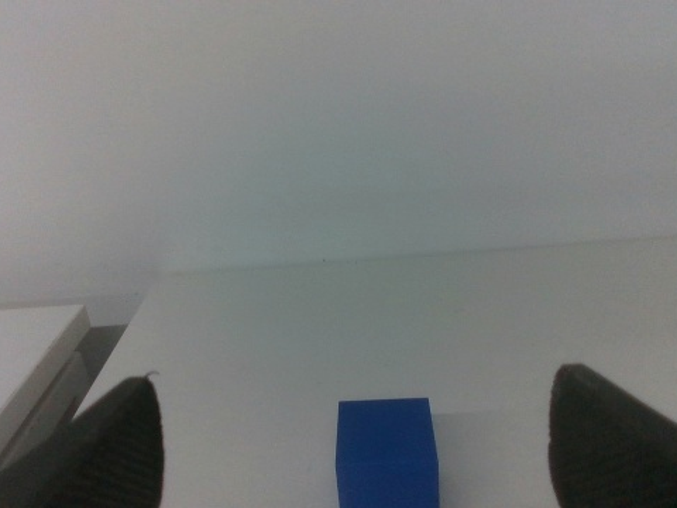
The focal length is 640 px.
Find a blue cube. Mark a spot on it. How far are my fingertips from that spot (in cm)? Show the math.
Where the fingertips would meet: at (361, 410), depth: about 11.9 cm
Blue cube: at (385, 463), depth: about 31.5 cm
Ahead = object depth - fingertip depth = 31.5 - 11.9 = 19.6 cm
Right of the fingertips: about 1.8 cm
Down from the fingertips: about 7.3 cm
Distance = sqrt(ahead^2 + right^2 + down^2) = sqrt(19.6^2 + 1.8^2 + 7.3^2) = 21.0 cm
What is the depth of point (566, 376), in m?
0.110
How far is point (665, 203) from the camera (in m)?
0.618
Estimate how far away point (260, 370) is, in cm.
48.1
